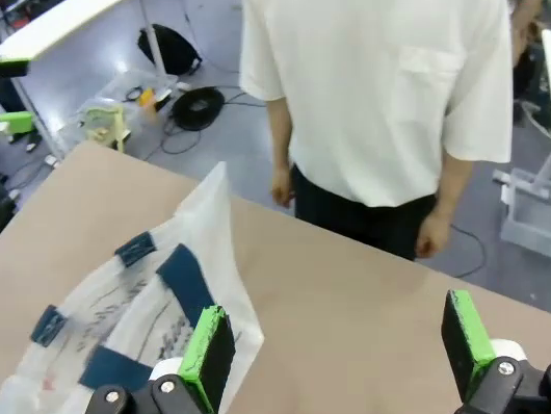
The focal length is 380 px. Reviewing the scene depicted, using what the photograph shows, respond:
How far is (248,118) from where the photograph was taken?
7.974 feet

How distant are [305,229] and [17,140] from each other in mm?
2745

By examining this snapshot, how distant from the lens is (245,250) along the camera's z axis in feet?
2.147

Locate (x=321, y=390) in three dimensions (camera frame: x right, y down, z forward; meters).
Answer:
(0.062, 0.258, 0.485)

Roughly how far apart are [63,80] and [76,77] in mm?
130

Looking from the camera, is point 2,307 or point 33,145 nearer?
point 2,307

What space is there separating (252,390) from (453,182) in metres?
0.492

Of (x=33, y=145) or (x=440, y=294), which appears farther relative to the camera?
(x=33, y=145)

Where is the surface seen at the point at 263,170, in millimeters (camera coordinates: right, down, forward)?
(-68, -206, 2102)

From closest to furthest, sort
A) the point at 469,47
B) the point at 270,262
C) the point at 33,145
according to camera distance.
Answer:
the point at 469,47, the point at 270,262, the point at 33,145

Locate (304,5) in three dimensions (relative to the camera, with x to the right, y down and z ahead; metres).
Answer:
(0.037, -0.292, 0.494)

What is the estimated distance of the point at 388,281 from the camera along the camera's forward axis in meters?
0.595

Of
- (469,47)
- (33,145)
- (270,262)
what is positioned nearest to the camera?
(469,47)

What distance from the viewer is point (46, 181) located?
2.614 feet

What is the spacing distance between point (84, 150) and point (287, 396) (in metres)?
0.748

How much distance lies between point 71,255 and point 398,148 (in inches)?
24.54

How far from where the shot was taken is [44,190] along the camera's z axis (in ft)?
2.536

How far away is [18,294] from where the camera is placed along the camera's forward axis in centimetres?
59.2

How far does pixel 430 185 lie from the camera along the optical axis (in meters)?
0.669

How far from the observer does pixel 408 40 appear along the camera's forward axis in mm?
453

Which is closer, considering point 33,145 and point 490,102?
point 490,102

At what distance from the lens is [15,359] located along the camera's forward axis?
512mm

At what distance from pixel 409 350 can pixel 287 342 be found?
185 millimetres
